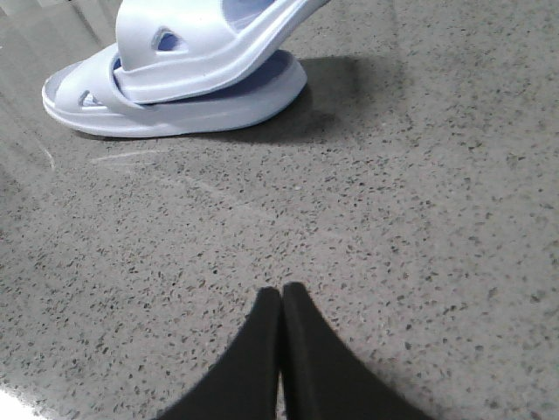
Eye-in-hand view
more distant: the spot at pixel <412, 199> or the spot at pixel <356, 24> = The spot at pixel <356, 24>
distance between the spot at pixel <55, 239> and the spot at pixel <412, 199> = 22.4cm
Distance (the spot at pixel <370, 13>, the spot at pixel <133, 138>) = 22.1cm
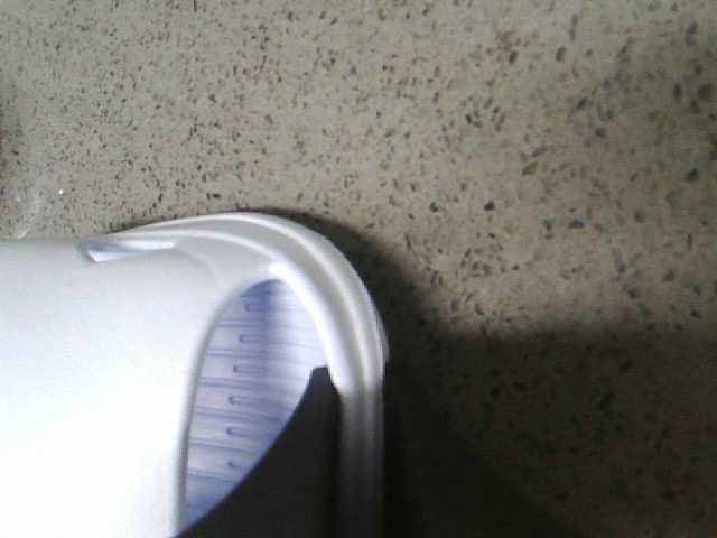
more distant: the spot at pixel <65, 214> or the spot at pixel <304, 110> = The spot at pixel <65, 214>
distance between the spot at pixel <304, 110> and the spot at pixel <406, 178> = 4.1cm
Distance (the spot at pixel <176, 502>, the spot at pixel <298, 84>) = 11.5cm
